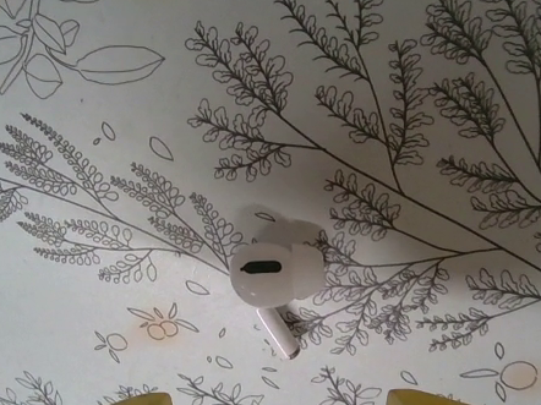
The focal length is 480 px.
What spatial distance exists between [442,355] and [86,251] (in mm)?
97

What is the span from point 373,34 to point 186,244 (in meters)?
0.07

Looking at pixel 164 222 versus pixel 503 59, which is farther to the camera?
pixel 164 222

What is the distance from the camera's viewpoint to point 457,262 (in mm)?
113

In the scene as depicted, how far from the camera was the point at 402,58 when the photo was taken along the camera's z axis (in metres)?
0.10

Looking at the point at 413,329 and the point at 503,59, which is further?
the point at 413,329

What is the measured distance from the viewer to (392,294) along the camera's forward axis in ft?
0.39

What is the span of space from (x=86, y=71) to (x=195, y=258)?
0.05m

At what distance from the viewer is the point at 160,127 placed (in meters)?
0.11

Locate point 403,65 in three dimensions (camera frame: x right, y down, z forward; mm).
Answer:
(28, -29, 102)

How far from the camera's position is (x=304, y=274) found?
0.11m

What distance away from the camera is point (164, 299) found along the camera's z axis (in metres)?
0.13

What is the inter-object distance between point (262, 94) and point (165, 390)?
0.290ft

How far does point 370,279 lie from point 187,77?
6.4 centimetres

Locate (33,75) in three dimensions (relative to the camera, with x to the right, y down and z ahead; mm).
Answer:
(-55, -29, 113)

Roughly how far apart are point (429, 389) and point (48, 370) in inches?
4.32

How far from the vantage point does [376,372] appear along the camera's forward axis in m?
0.12

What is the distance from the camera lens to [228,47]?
0.345ft

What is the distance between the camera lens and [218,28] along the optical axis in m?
0.10

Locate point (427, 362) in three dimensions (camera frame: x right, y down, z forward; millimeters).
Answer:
(41, 42, 122)
